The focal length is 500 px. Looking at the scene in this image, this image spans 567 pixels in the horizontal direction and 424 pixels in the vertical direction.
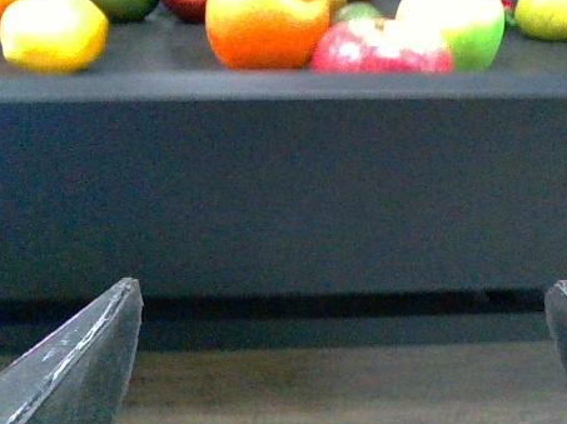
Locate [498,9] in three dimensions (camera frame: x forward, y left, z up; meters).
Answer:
(0.373, -0.167, 0.158)

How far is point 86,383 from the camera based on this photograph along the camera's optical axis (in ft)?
0.27

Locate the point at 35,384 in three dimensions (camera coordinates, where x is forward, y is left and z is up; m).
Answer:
(0.071, 0.034, -0.024)

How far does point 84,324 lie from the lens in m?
0.08

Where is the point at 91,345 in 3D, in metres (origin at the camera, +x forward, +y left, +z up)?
(0.081, 0.030, -0.021)

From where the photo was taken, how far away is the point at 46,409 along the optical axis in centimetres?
7.1

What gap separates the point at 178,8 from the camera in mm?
509

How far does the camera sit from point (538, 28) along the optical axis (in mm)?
488

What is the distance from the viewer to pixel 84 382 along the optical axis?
80 millimetres

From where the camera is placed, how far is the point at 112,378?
0.293ft

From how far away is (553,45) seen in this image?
477 millimetres

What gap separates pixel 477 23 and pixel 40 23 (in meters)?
0.33

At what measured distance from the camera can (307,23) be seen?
33.9 cm
